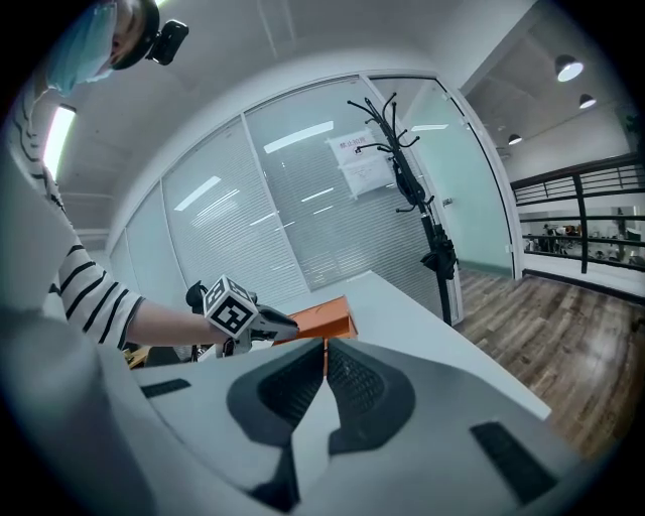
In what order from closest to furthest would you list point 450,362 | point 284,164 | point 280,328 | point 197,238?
point 450,362 < point 280,328 < point 284,164 < point 197,238

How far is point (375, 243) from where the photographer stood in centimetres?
100.8

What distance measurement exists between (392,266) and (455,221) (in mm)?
1054

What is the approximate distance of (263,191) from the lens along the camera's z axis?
994 millimetres

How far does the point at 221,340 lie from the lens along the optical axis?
0.747 feet

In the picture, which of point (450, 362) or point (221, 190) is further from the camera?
point (221, 190)

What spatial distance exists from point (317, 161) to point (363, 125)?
47.0cm

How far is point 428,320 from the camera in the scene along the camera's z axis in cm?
32.3

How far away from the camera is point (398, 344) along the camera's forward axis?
0.988 feet

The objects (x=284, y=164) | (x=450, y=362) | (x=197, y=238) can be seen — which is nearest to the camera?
(x=450, y=362)

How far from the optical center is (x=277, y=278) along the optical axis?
1.061 m

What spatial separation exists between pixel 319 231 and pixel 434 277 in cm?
93.0

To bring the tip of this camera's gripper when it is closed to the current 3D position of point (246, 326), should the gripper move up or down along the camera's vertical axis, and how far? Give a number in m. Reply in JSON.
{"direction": "down", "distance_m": 0.058}

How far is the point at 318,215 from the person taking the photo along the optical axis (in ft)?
3.301

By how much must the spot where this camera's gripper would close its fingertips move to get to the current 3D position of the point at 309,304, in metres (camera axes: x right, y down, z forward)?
(-0.080, 0.191, 0.721)

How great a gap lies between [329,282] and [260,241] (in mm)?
571

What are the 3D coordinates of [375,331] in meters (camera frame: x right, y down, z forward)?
(0.137, 0.193, 0.387)

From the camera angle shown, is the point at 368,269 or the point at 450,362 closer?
the point at 450,362

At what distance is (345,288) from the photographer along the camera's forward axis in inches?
34.06

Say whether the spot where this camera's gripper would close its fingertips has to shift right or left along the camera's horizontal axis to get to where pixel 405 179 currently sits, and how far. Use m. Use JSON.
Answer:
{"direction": "right", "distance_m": 0.435}

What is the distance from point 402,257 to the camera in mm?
1010

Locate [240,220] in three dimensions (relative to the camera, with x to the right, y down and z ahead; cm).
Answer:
(-63.2, -30.4, 102.6)

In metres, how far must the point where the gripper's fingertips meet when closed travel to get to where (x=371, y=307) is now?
0.469

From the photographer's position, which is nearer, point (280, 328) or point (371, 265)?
point (280, 328)

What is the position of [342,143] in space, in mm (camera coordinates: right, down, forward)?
(119, -839, 925)

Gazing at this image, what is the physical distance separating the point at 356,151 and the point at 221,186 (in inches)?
41.90

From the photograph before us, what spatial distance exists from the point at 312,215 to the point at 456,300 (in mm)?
1372
